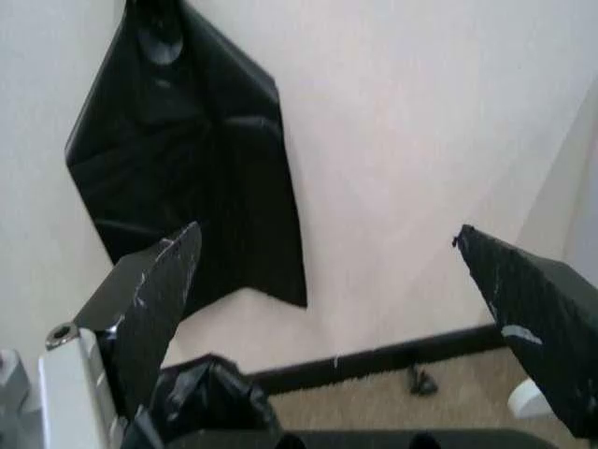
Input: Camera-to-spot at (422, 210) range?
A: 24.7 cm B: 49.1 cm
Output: B: 49.1 cm
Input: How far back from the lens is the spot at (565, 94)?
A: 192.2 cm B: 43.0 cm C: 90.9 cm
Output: B: 43.0 cm
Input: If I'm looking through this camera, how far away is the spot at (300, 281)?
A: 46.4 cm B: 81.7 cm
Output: A: 46.4 cm
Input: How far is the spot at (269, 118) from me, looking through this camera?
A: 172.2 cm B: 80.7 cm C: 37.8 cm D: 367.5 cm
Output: C: 37.8 cm
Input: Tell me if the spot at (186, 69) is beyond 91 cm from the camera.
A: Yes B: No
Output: B: No
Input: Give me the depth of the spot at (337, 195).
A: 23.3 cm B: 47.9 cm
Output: B: 47.9 cm
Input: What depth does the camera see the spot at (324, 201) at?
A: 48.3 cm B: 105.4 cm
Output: A: 48.3 cm
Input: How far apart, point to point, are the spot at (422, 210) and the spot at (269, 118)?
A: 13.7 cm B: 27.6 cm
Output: B: 27.6 cm
